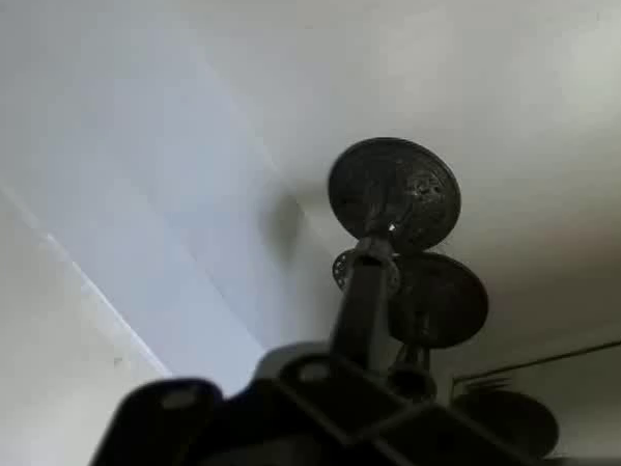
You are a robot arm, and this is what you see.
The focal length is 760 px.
Q: How far is the spot at (x=620, y=126) from me, looking through this camera in cm? Tell me briefly.
A: 45.4 cm or so.
Q: how far is it the spot at (x=17, y=278) to the spot at (x=620, y=126)
In cm, please. Answer in a sentence.
A: It's about 51.0 cm.
Q: How far is it from the spot at (x=16, y=52) over to the spot at (x=228, y=155) in cm? Tell me briefly.
A: Straight line: 15.4 cm.
Q: Distance of the spot at (x=145, y=285) relative to the spot at (x=169, y=12) in cm? Answer in a sentence.
A: I get 24.8 cm.
Q: How far is the spot at (x=145, y=285) from me, looking through this camera in cm? Tell me briefly.
A: Looks like 66.1 cm.
Q: Estimate how far from the lens the spot at (x=281, y=31) is. In cm, please. Tell me briefly.
A: 48.3 cm.
Q: Is the camera closer to the spot at (x=228, y=155) than to the spot at (x=17, y=278)? Write 1 for yes and 0 for no.
A: 1
